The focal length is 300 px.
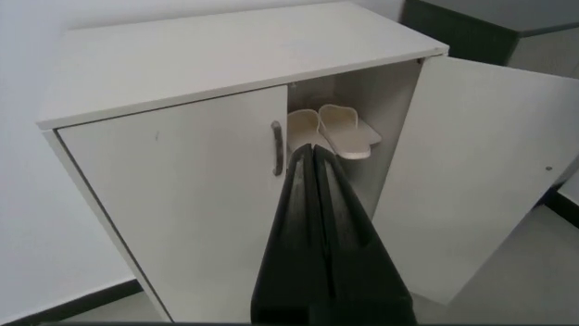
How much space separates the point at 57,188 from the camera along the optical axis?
570 millimetres

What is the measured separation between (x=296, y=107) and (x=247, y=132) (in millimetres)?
347

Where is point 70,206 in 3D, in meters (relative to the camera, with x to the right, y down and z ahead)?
(-0.441, 0.087, 0.603)

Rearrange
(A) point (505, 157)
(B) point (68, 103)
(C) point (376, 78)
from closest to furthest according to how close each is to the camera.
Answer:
(B) point (68, 103) < (A) point (505, 157) < (C) point (376, 78)

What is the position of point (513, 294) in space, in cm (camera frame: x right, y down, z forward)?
(67.3, 39.5, 90.7)

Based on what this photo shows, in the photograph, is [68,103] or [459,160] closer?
[68,103]

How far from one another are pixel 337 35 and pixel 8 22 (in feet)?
1.475

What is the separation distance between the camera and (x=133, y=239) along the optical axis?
1.210 ft

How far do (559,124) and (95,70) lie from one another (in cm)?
56.0

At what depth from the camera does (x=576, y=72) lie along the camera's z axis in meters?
0.598

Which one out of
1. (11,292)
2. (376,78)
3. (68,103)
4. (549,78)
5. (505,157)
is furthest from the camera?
(11,292)

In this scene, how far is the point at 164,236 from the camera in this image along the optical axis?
38.8 cm

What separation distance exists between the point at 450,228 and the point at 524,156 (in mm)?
197

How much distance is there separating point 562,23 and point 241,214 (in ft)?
1.947

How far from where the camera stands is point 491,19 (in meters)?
0.511

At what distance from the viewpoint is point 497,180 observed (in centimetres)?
47.8

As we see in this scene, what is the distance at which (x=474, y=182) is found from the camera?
19.57 inches

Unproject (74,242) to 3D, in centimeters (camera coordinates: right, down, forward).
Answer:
(-47.5, 17.5, 65.9)

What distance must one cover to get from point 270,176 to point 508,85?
1.075 ft

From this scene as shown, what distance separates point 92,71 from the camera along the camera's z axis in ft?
1.052

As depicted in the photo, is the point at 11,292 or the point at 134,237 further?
the point at 11,292

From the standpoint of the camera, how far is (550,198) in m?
1.159

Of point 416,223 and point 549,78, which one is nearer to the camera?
point 549,78
